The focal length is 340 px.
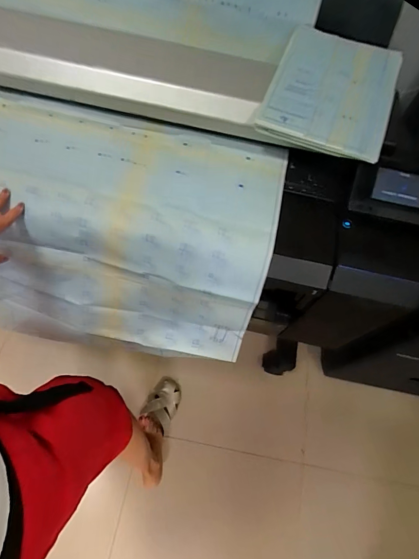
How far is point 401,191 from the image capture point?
0.582 metres

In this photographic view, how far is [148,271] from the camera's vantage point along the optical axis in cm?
61.3

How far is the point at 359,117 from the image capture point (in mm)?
585

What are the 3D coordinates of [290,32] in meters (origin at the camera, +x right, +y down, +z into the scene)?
(0.163, -0.493, 0.673)

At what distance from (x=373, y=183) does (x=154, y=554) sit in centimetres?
161.3

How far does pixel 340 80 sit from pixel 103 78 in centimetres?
43.6

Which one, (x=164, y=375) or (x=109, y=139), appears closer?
(x=109, y=139)

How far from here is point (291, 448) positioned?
1210 millimetres

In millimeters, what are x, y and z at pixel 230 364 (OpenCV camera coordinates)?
(84, 347, 1372)

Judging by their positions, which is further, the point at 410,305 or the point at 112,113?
the point at 112,113

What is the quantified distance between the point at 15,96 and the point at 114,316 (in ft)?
1.596

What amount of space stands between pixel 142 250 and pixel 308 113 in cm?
37.3

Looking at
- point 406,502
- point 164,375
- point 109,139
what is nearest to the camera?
point 109,139

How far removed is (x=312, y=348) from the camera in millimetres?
1374

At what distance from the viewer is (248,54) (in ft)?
2.135

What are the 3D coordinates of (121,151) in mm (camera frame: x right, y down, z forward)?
(-166, -241, 639)

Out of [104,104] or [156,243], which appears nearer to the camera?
[156,243]

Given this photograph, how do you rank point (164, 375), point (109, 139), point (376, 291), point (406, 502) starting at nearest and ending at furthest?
point (376, 291)
point (109, 139)
point (164, 375)
point (406, 502)

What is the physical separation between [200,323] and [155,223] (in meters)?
0.227

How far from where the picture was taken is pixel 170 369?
132.5 centimetres

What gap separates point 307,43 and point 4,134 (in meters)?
0.607

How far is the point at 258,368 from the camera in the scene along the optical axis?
4.435 ft

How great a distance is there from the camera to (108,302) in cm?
68.8
